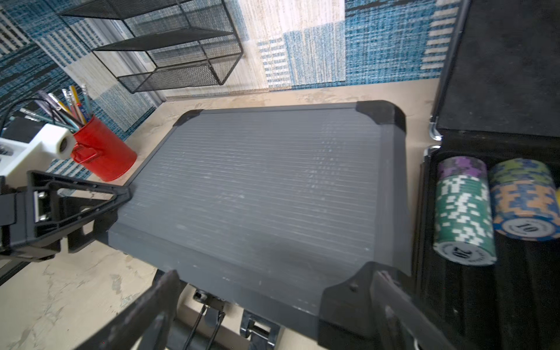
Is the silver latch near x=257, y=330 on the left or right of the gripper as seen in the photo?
Left.
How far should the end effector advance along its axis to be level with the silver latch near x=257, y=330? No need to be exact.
37 millimeters.
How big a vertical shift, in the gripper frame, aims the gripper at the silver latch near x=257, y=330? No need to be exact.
108 millimeters down.
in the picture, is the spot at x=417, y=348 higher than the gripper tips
No.
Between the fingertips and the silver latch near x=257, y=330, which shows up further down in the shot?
The silver latch near x=257, y=330.
